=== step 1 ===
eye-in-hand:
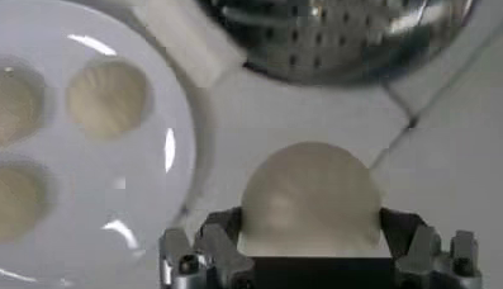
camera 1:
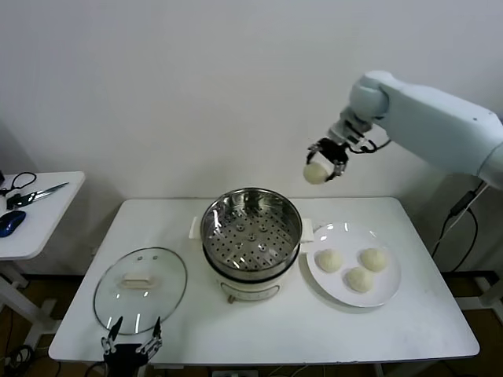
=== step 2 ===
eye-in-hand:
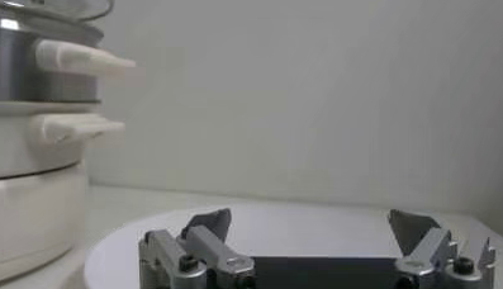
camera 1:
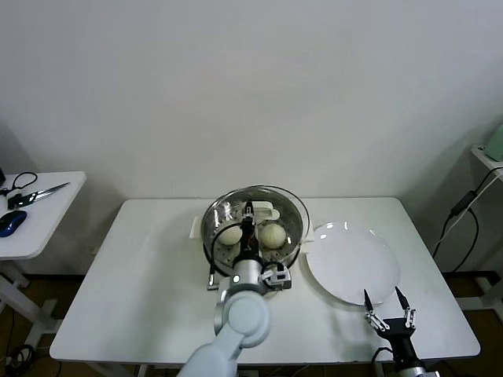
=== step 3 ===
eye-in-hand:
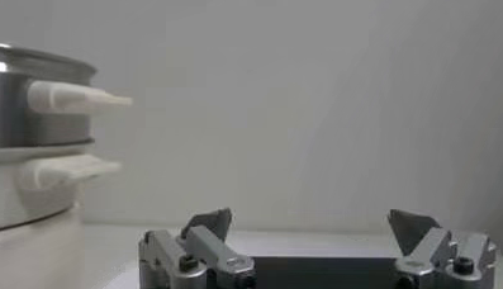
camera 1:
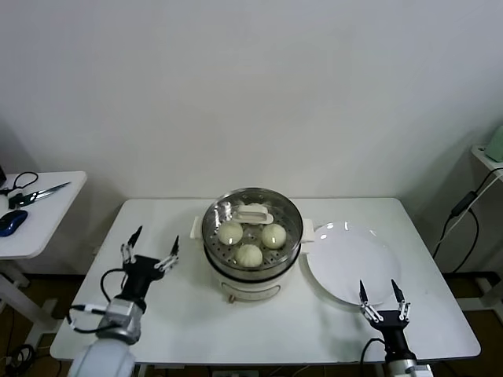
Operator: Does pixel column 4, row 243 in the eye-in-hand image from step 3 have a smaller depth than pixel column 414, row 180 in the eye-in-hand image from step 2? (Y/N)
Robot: Y
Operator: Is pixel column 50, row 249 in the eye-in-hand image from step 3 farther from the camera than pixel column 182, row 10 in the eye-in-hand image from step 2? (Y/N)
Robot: N
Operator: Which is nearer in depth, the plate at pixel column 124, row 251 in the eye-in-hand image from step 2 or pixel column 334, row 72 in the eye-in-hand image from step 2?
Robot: the plate at pixel column 124, row 251 in the eye-in-hand image from step 2
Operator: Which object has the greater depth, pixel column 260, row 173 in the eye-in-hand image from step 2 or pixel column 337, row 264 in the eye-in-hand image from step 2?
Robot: pixel column 260, row 173 in the eye-in-hand image from step 2
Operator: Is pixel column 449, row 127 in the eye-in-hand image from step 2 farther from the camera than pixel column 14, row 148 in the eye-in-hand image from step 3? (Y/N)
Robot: Y
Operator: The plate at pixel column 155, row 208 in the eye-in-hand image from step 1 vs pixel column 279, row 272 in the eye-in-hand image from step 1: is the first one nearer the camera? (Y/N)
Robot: N
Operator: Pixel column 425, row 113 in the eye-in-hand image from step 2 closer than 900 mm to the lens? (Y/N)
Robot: Y
